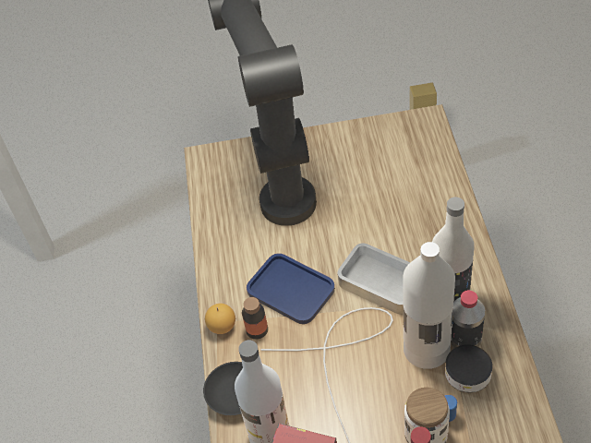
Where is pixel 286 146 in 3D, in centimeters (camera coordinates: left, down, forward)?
(1.7, -14.8, 181.2)

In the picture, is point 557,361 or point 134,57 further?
point 134,57

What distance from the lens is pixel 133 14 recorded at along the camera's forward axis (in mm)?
3983

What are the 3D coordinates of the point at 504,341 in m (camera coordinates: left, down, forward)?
(-0.396, 0.228, 1.742)

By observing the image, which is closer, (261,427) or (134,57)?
(261,427)

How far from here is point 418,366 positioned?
1.721 m

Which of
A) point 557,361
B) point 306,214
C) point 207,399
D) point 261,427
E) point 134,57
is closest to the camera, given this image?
point 261,427

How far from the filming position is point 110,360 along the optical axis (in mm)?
2880

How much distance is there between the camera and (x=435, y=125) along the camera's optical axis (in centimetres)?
211.7

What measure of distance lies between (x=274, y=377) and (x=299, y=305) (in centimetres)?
34.2

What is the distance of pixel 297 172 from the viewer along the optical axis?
6.229 ft

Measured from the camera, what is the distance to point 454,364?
1.681m

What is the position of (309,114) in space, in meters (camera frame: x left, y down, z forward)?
(-0.054, -0.405, 3.490)

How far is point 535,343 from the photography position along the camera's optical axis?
2778mm

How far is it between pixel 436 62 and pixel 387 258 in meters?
1.922

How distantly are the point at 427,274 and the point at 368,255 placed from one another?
14.59 inches

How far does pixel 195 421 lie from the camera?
107.06 inches

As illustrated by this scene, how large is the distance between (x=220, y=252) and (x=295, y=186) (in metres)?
0.211

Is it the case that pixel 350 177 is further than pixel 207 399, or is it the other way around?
pixel 350 177

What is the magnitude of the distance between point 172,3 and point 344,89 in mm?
962

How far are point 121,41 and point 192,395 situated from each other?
5.699 ft

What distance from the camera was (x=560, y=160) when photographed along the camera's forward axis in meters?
3.231

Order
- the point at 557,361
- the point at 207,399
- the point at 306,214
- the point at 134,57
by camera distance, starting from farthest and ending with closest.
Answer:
the point at 134,57 > the point at 557,361 > the point at 306,214 > the point at 207,399
